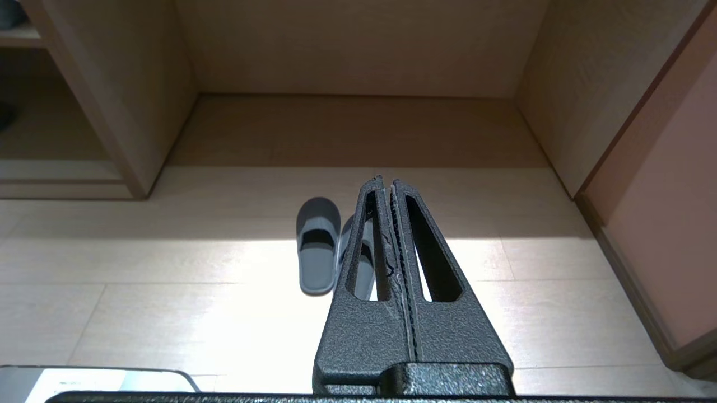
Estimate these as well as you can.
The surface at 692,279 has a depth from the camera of 26.6 inches.
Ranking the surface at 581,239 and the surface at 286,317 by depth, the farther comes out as the surface at 581,239.
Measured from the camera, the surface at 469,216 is 37.6 inches away.
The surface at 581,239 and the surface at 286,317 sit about 29.6 inches from each other.
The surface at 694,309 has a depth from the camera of 26.4 inches.
